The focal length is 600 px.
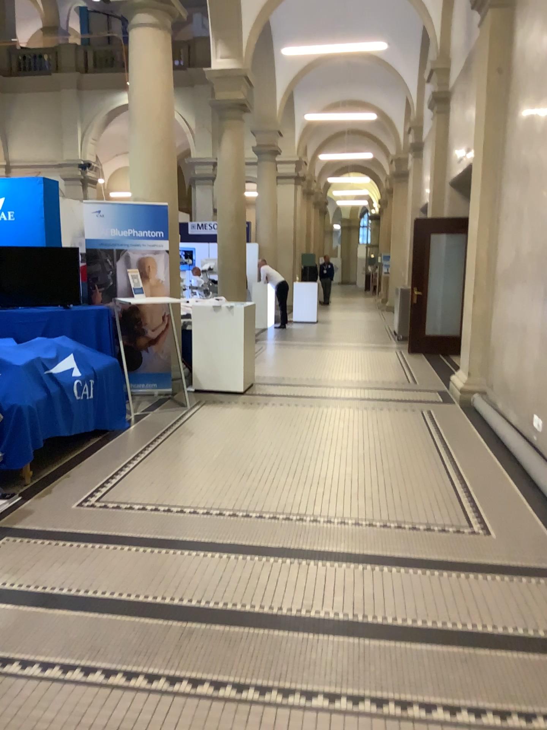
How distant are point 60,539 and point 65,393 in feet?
4.58

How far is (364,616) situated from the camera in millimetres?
2564

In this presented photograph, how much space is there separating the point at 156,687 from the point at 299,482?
2123mm

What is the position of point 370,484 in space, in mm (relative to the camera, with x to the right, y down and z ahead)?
(662, 862, 4078)

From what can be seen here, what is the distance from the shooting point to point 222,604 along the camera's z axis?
264 cm

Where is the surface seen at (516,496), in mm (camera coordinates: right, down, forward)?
(1589, 908, 3943)

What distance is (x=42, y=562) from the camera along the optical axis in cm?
295

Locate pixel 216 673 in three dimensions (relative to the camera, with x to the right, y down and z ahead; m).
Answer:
(-0.20, 1.14, 2.18)

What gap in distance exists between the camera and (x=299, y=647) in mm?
2342

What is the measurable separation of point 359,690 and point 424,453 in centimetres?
280

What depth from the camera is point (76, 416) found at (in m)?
4.47

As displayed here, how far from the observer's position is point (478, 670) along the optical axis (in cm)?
222

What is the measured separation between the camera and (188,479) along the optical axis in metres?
4.14

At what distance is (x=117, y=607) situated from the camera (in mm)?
2586

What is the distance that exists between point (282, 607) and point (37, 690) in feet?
3.33

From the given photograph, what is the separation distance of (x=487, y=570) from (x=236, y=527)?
1.33 metres

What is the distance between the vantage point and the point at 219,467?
4383 mm
